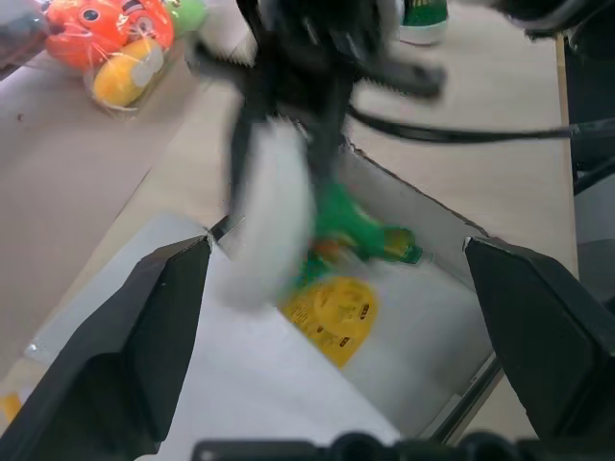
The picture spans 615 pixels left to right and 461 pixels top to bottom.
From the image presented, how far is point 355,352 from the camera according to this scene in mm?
248

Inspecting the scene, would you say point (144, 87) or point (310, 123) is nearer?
point (310, 123)

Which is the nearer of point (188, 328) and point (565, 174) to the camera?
point (188, 328)

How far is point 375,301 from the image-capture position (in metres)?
0.27

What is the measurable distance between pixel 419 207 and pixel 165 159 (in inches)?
9.30

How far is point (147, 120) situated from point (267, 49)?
0.28 m

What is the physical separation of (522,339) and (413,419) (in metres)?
0.17

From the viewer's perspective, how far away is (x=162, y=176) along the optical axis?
0.34 m

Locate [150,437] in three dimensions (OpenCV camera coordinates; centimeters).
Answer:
(-3.0, 3.9, 7.0)

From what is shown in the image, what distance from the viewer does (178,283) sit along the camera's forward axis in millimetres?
80

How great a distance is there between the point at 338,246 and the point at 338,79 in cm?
13.4

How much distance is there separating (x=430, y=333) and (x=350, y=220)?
94 mm

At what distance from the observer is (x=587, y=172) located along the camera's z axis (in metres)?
0.84

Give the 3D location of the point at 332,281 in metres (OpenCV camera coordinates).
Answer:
(0.017, 0.035, 0.262)

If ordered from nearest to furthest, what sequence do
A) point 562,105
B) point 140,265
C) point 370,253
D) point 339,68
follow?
point 140,265 < point 339,68 < point 370,253 < point 562,105

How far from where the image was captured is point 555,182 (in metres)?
0.31

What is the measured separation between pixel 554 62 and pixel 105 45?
0.46m

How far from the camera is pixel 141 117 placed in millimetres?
385

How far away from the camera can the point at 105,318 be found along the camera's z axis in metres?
0.06

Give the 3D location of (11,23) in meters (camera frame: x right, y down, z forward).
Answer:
(-0.274, -0.192, 0.345)

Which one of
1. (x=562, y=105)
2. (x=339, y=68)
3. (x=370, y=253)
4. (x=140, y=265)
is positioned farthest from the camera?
(x=562, y=105)

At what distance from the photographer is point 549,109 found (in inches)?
14.11

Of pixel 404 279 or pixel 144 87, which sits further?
pixel 144 87
